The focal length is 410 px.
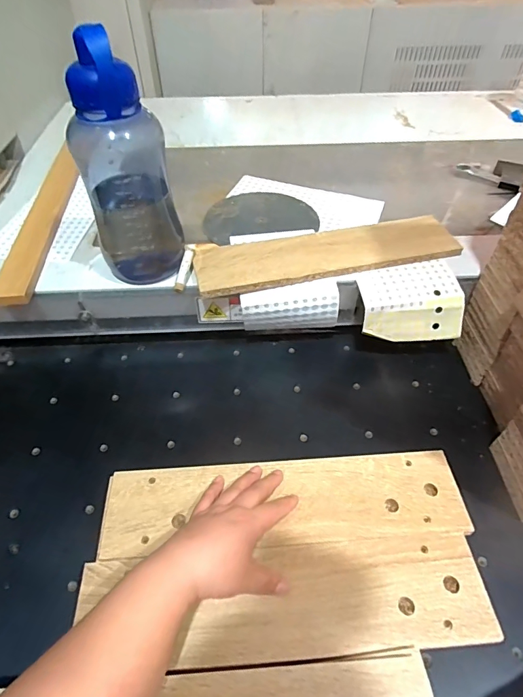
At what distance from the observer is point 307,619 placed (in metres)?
0.366

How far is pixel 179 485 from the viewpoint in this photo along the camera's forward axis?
17.63 inches

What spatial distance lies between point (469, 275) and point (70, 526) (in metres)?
0.584

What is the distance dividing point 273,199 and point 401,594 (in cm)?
58.1

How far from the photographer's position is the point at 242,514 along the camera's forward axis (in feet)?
1.235

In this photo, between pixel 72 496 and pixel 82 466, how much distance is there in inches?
1.41

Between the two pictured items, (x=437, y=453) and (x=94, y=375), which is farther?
(x=94, y=375)

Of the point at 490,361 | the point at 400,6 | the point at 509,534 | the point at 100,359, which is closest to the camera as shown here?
the point at 509,534

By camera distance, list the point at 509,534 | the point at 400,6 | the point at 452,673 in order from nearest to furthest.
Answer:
the point at 452,673
the point at 509,534
the point at 400,6

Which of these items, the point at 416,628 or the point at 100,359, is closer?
the point at 416,628

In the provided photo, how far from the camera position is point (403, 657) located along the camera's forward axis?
1.102 feet

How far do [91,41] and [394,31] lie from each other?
1.950 m

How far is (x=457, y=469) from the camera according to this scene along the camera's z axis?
490 mm

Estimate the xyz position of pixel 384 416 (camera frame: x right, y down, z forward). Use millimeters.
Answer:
(161, 90, 538)

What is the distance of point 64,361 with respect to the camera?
593mm

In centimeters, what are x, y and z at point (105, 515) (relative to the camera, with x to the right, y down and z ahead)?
(-16.4, 17.5, 43.1)

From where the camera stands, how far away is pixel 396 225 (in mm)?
615

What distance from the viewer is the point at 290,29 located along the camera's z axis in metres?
1.757

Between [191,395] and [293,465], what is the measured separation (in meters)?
0.173

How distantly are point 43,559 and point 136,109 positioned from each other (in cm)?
47.4

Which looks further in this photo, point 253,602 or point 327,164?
point 327,164

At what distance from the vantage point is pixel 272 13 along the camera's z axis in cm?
170.2

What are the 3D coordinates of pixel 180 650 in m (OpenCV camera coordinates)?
(-0.069, 0.258, 0.349)
